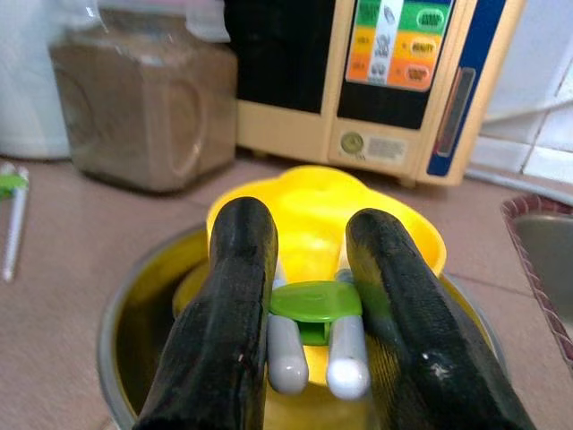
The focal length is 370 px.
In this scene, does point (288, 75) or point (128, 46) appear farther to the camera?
point (288, 75)

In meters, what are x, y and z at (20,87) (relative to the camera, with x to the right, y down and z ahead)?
(-0.221, -0.104, 0.297)

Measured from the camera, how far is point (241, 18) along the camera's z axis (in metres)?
0.32

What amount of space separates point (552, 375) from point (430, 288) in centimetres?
17.5

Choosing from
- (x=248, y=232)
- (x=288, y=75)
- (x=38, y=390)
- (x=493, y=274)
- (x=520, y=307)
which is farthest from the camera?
(x=288, y=75)

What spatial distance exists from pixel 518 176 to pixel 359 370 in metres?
0.47

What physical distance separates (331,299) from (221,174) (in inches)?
10.80

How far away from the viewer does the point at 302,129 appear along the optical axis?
0.34 meters

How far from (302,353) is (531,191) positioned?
0.41 metres

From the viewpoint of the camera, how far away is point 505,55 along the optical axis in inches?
10.90

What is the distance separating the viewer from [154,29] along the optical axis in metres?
0.25

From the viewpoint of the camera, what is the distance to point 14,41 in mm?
281

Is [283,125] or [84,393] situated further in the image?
[283,125]

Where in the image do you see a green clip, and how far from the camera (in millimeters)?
(316,305), 84 millimeters

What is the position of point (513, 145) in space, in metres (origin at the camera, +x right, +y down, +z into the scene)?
(0.276, -0.084, 0.442)

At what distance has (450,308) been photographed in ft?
0.21

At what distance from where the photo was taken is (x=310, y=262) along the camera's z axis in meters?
0.21

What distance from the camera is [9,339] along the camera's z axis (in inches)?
6.58
